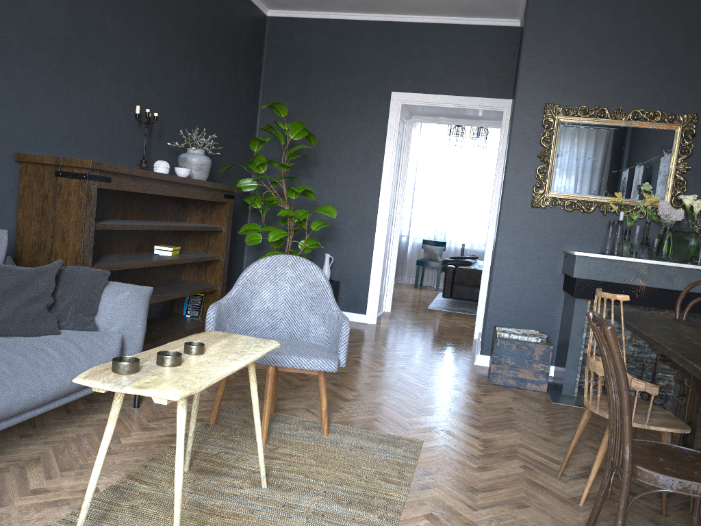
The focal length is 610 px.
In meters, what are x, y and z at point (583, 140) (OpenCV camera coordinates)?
(1.72, -0.97, 4.47)

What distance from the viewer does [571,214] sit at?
4.54m

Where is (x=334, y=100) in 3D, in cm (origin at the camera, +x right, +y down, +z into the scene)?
(-16, -171, 603)

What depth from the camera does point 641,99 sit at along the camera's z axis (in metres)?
4.39

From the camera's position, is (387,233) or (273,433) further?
(387,233)

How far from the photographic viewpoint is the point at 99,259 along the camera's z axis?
3656 mm

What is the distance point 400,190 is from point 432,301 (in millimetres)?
2180

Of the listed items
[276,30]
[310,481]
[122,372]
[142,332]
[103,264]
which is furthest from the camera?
[276,30]

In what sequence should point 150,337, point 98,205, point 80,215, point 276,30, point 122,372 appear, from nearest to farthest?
point 122,372
point 80,215
point 98,205
point 150,337
point 276,30

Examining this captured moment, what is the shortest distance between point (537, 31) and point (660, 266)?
196cm

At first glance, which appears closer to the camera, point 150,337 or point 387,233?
point 150,337

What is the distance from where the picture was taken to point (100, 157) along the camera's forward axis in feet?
12.6

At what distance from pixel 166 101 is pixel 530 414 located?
334cm

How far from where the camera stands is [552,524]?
87.2 inches

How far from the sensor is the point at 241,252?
6.26m

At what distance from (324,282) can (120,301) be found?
3.10ft

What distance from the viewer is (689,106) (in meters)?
4.32

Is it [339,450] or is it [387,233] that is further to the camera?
[387,233]

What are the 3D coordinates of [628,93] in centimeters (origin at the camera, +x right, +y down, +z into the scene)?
(201, -130, 440)

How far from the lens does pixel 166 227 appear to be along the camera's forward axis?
3.97 metres

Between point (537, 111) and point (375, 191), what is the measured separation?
1.90 m

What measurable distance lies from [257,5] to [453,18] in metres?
1.88

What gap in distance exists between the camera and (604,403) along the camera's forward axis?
8.38 feet
